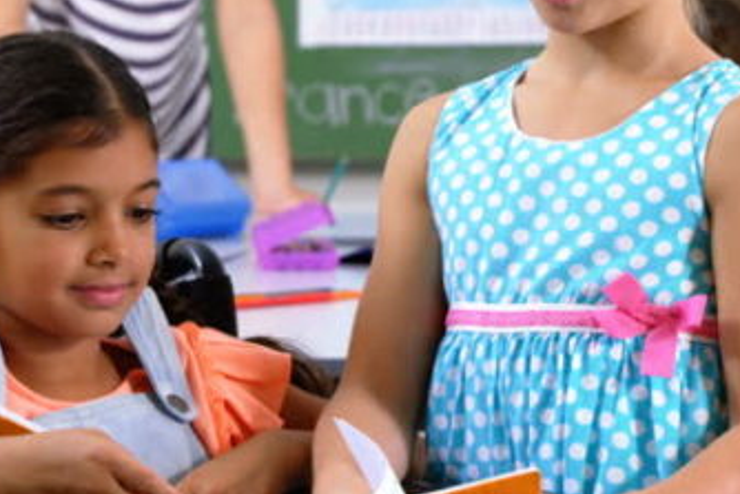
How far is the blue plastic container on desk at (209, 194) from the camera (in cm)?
298.8
